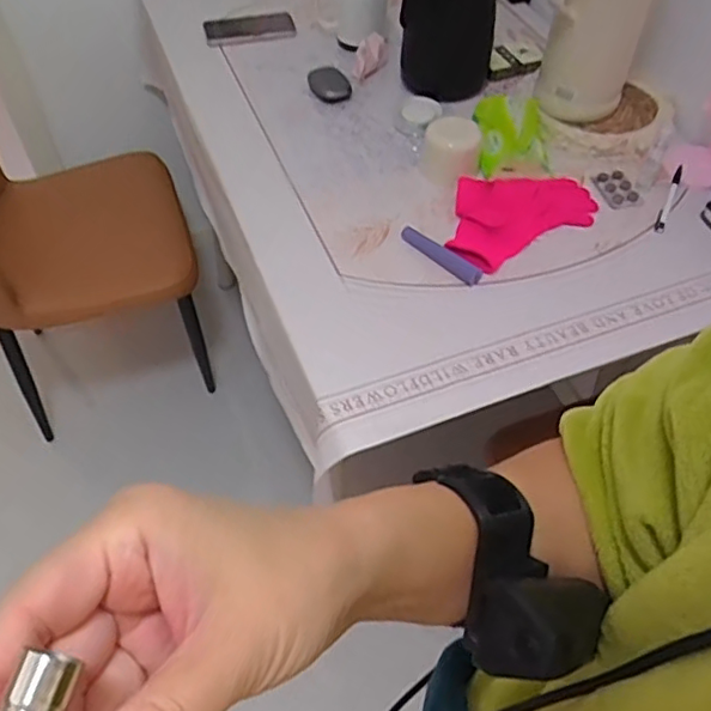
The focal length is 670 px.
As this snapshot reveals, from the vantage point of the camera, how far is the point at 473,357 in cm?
77.9

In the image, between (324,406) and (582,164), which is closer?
(324,406)

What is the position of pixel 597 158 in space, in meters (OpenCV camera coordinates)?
(0.359, -0.292, 0.996)

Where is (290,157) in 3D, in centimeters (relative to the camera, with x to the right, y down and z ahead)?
(-9.8, -29.7, 100.8)

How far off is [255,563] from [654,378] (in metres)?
0.198

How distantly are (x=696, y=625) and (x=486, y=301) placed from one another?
2.152 feet

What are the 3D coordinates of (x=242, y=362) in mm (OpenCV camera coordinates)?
(-305, 18, 1811)

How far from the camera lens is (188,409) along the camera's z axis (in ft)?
5.796

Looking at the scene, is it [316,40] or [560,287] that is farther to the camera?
[316,40]

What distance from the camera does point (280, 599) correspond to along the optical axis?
7.65 inches

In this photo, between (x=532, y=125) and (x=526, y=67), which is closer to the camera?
(x=532, y=125)

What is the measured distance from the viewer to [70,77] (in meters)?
1.457

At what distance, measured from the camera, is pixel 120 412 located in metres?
1.694

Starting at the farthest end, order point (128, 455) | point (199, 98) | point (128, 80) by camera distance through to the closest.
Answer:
point (128, 455) → point (128, 80) → point (199, 98)

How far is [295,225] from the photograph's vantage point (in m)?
0.909

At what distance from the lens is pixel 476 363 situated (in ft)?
2.540

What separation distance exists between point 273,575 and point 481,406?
56.8 centimetres

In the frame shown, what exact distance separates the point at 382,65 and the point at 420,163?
0.298 metres

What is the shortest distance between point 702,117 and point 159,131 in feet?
3.832

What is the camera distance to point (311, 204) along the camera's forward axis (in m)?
0.960

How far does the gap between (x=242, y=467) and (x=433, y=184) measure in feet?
3.588

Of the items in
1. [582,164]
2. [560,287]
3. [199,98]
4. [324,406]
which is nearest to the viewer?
[324,406]

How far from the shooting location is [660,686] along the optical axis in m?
0.222
